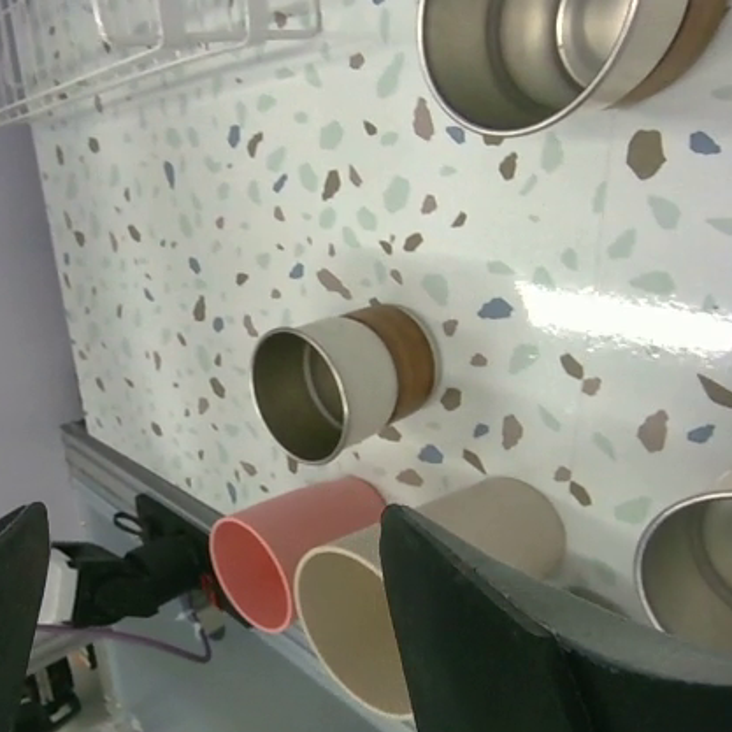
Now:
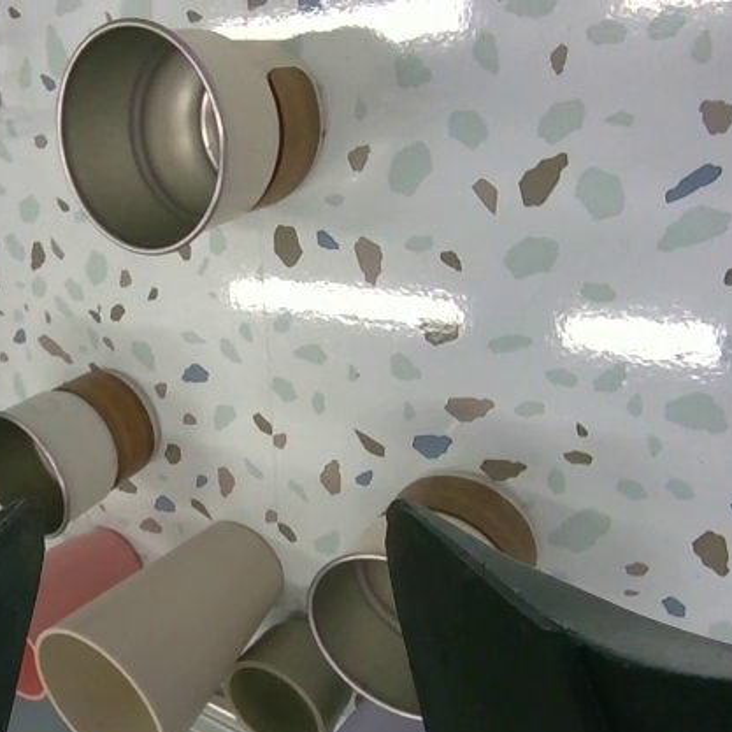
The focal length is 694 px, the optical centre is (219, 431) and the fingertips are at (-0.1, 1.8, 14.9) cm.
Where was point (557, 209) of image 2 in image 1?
out of view
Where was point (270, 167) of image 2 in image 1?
[668, 36]
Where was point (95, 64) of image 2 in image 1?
out of view
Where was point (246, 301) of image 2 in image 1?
[578, 223]
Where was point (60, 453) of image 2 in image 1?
[347, 376]
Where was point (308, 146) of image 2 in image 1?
[708, 23]
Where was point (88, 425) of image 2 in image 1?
[374, 353]
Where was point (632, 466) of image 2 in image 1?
out of view
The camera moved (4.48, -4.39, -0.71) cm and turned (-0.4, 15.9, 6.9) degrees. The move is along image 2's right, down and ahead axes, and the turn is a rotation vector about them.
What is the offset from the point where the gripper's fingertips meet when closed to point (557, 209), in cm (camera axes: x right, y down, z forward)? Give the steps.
Same point in image 1: out of view, so can't triangulate
Depth ~ 24.8 cm
Right of the camera = (x - centre x) * depth / focal length = (557 - 219) * 24.8 / 694 = 12.1 cm
Down from the camera = (y - centre y) * depth / focal length = (209 - 431) * 24.8 / 694 = -7.9 cm
Offset = (right, down, depth) - fingertips = (12.1, -7.9, 24.8) - (-0.1, 1.8, 14.9) = (12.2, -9.7, 9.9) cm
Between the fingers? no
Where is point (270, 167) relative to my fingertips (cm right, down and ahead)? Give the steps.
Same point in image 1: (668, 36)
Lens distortion: small
With the camera's turn undone = (668, 36) rotated by (0.4, -15.9, -6.9) degrees = (390, 41)
Shift in y = 41 - 167 = -126 px
Pixels from centre = 41 - 431 = -390 px
Depth = (focal length * move down - pixels from centre * move ahead) / shift = (694 * (-4.39) - (-390) * (-0.71)) / (-126) = (-3046.66 - 276.9) / (-126) = -3323.56 / (-126) = 26.4 cm
Right of the camera = (x - centre x) * depth / focal length = (270 - 219) * 26.4 / 694 = 1.9 cm
Down from the camera = (y - centre y) * depth / focal length = (167 - 431) * 26.4 / 694 = -10.0 cm
Offset = (right, down, depth) - fingertips = (1.9, -10.0, 26.4) - (-0.1, 1.8, 14.9) = (2.0, -11.8, 11.5) cm
Between the fingers? no
